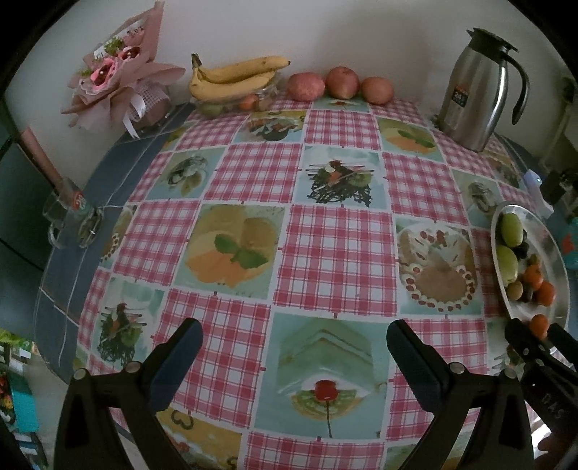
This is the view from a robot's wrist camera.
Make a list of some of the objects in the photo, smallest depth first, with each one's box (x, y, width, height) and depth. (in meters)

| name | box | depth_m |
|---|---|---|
| yellow banana | [189, 55, 86, 46] | 0.327 |
| yellow banana | [199, 56, 91, 28] | 0.332 |
| red apple | [361, 77, 33, 28] | 0.344 |
| red apple | [325, 66, 35, 33] | 0.352 |
| clear plastic fruit container | [195, 73, 86, 46] | 0.357 |
| small orange fruit | [237, 94, 22, 17] | 0.364 |
| green fruit | [199, 103, 25, 15] | 0.371 |

